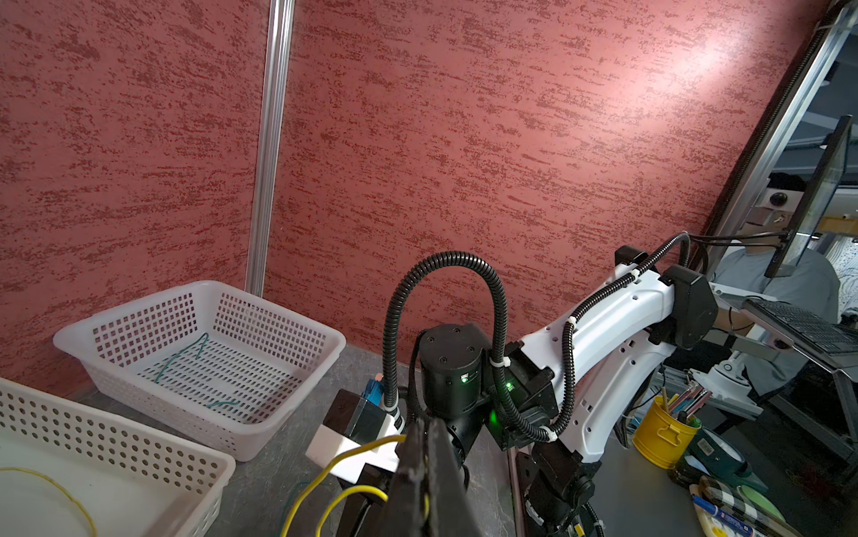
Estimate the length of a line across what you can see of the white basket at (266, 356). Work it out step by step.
Real size ≈ 26.9 cm
Opposite edges: (159, 421), (227, 285)
Size in the image = √((227 - 159)² + (421 - 285)²) = 152 px
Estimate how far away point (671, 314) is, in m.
0.36
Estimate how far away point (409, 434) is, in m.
0.09
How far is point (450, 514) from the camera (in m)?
0.06
